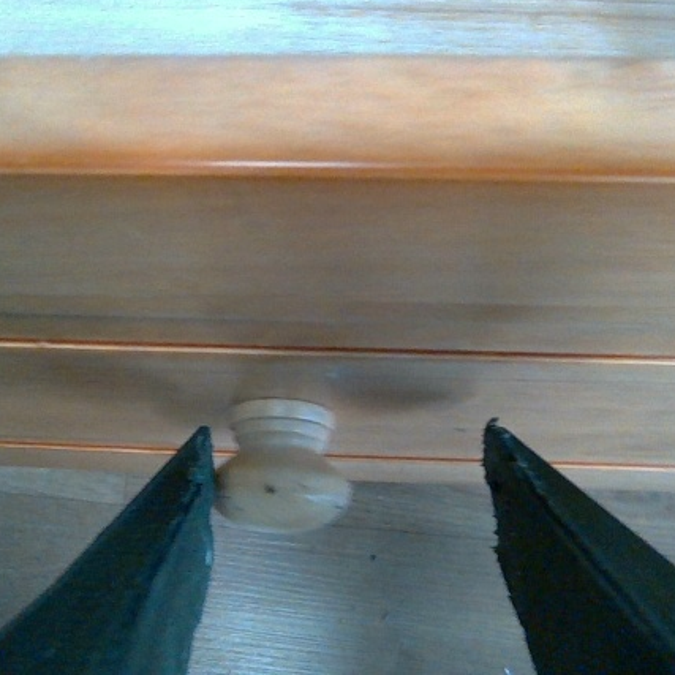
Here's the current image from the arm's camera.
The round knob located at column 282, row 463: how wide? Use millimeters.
17 millimeters

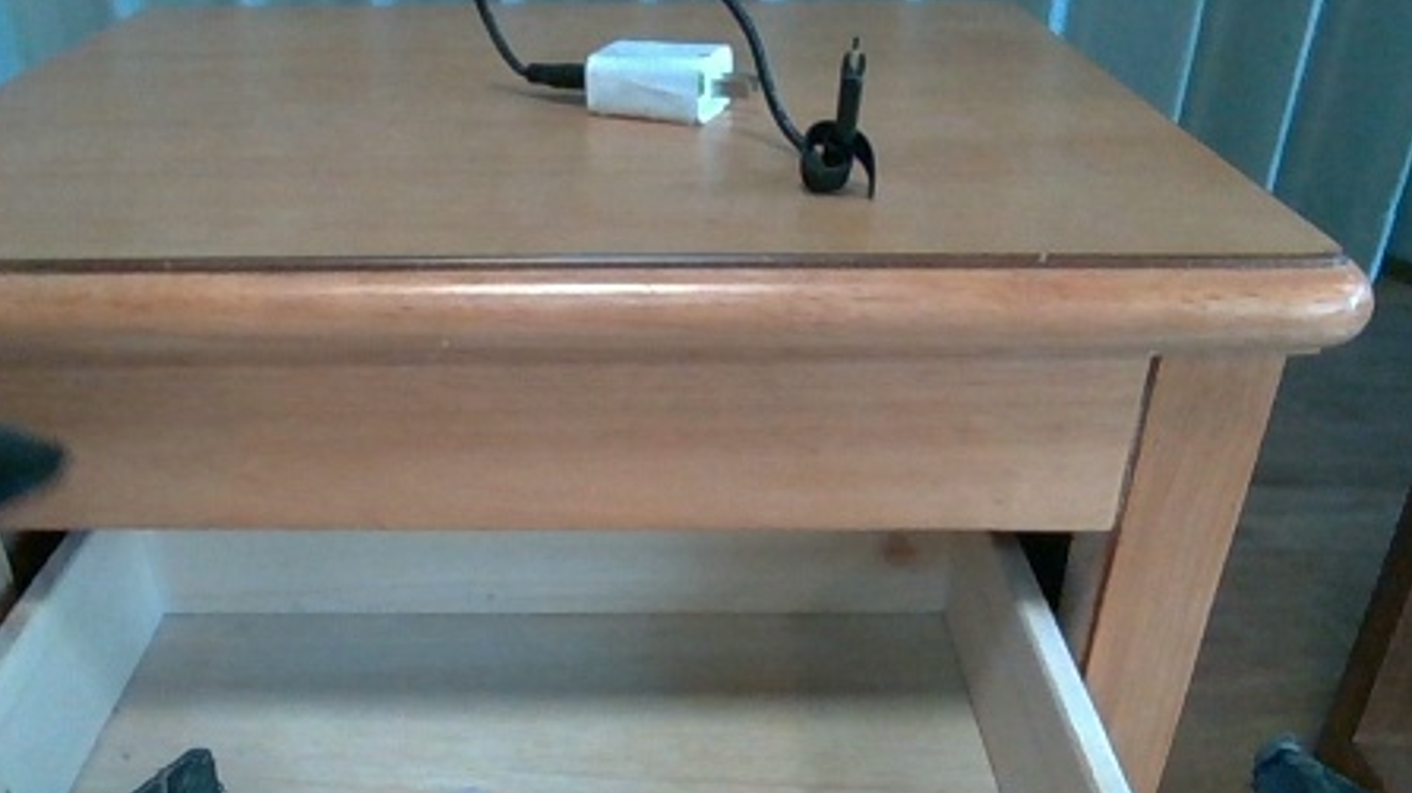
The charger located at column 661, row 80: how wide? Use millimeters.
30 millimeters

